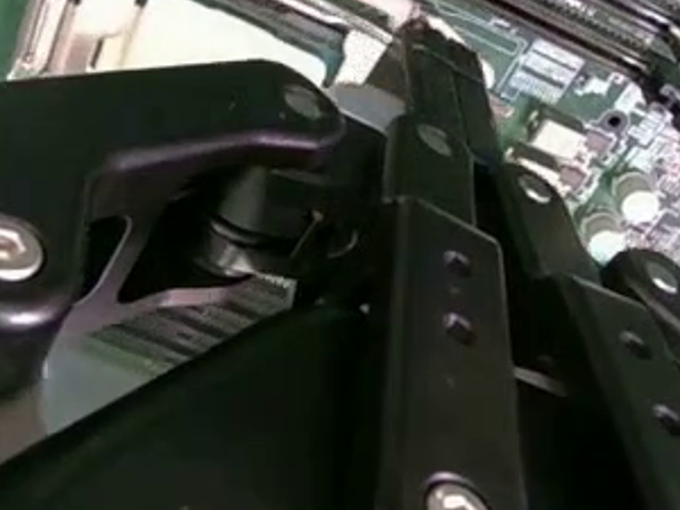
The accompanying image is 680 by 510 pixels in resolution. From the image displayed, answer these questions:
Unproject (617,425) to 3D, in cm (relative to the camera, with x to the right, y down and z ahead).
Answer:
(2.5, 1.5, 8.4)

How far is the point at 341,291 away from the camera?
3.98 inches

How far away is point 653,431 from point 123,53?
0.438 ft

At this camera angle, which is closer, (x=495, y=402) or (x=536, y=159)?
(x=495, y=402)

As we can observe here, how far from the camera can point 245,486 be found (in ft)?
0.228

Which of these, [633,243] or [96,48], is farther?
[633,243]

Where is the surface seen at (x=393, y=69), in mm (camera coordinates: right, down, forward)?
(9, -31, 148)

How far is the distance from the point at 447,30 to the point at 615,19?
0.108ft

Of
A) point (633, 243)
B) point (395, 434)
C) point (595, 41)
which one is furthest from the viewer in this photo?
point (633, 243)

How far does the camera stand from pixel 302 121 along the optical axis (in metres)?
0.109

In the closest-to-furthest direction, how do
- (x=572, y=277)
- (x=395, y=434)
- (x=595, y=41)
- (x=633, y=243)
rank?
(x=395, y=434), (x=572, y=277), (x=595, y=41), (x=633, y=243)

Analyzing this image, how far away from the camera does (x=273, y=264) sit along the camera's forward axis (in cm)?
11.3

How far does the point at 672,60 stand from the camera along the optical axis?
17.2 cm

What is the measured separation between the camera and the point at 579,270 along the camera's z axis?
0.368 feet

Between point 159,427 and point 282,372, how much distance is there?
0.53 inches

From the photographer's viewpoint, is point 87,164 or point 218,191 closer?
point 87,164

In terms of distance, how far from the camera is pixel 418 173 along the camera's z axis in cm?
11.1

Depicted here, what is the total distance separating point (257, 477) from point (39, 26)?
0.457 ft

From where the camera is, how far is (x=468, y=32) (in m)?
0.177

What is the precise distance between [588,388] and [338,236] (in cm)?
3.7

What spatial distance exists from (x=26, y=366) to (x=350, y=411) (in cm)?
2.7

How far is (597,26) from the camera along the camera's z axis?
0.171 m

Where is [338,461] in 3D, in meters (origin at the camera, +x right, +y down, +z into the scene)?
(0.000, 0.016, 0.075)
